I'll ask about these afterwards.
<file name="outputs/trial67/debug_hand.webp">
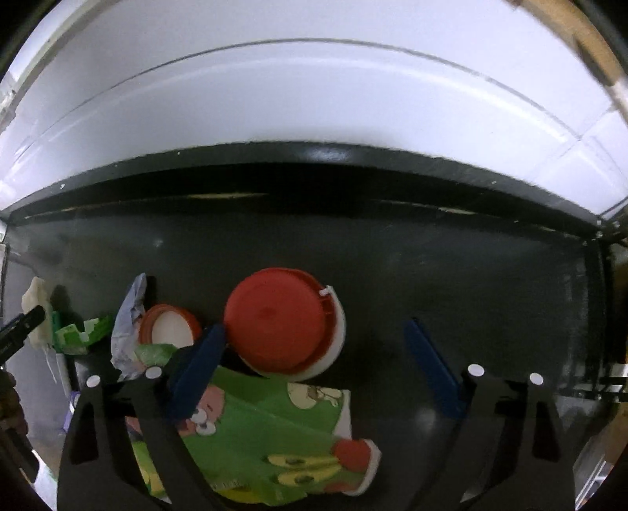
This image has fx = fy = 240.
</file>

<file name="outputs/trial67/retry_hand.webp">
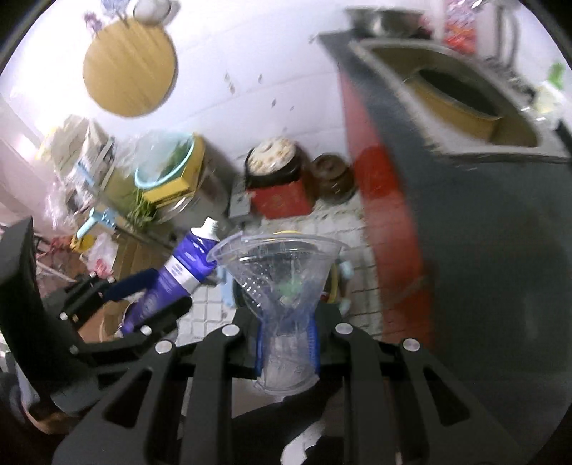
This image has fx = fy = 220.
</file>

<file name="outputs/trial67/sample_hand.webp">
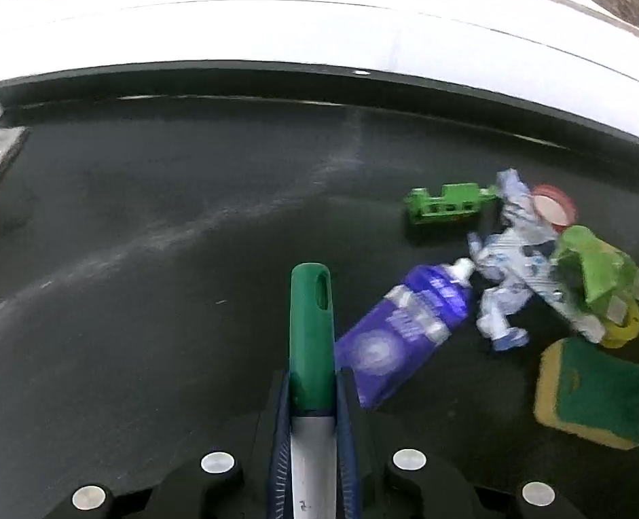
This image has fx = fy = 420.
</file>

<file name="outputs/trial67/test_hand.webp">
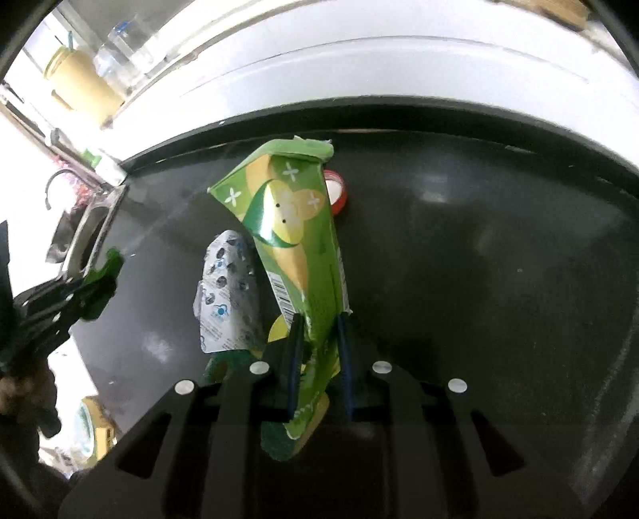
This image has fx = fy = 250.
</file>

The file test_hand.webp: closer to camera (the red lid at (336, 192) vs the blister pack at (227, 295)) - The blister pack.
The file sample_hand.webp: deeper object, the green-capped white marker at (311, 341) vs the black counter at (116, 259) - The black counter.
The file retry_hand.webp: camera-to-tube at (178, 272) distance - 6.6 in.
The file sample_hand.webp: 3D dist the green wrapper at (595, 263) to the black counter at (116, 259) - 14.4 in.
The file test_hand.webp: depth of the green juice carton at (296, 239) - 3.4 in.
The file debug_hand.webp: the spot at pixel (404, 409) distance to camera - 5.4 in.
